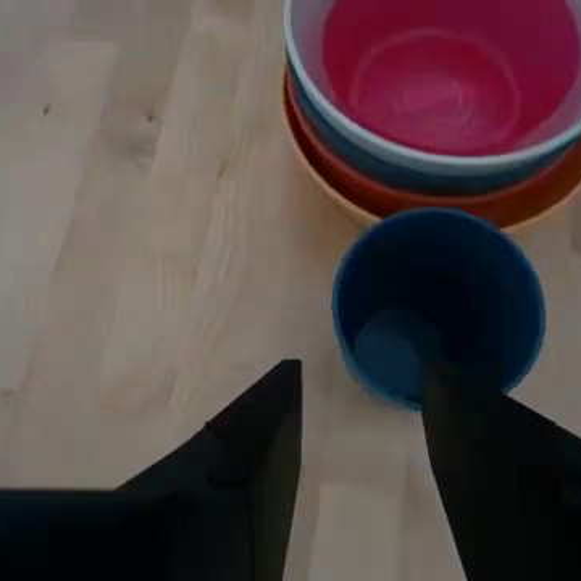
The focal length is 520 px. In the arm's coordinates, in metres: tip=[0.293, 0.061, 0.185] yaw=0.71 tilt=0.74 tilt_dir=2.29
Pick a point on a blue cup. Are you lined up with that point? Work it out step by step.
Blue cup: pixel (401, 323)
Spot straight below the gripper: (335, 462)
Offset right in the picture ≈ 0.037 m
Offset up in the picture ≈ 0.072 m
Picture right, in the arm's axes = (cos(yaw), sin(yaw)) = (cos(0.71), sin(0.71)) = (0.758, 0.652)
Picture up, in the arm's axes = (-sin(yaw), cos(yaw)) = (-0.652, 0.758)
Move = offset right × picture right + offset up × picture up = 0.037 × (0.758, 0.652) + 0.072 × (-0.652, 0.758) = (-0.019, 0.079) m
New position = tip + move = (0.293, 0.061) + (-0.019, 0.079) = (0.274, 0.140) m
Length of the move = √((-0.019)² + 0.079²) = 0.081 m
Lined up (within 0.02 m)? 0.081 ≥ 0.02, so no
